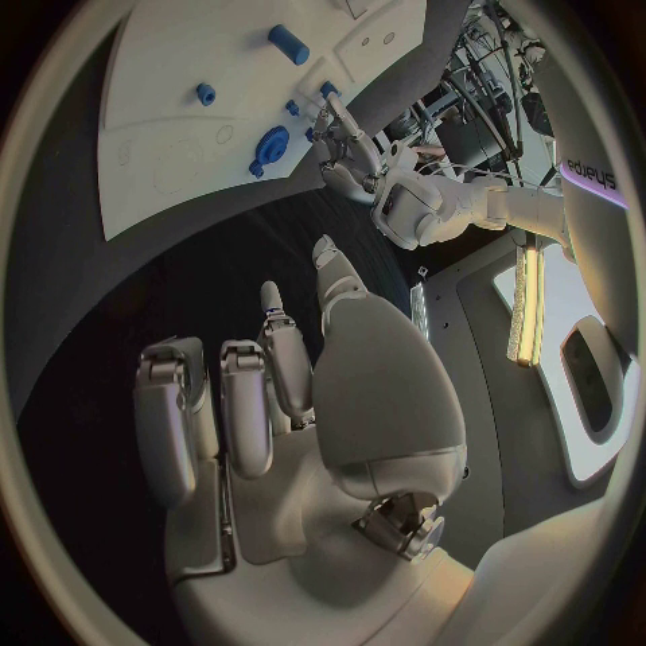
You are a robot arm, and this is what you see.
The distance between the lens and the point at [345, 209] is six feet.
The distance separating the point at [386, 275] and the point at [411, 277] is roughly three feet.
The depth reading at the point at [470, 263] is six feet.
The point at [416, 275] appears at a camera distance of eight feet.
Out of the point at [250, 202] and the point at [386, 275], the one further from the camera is the point at [386, 275].
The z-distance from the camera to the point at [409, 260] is eight feet.
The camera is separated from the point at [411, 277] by nine feet.
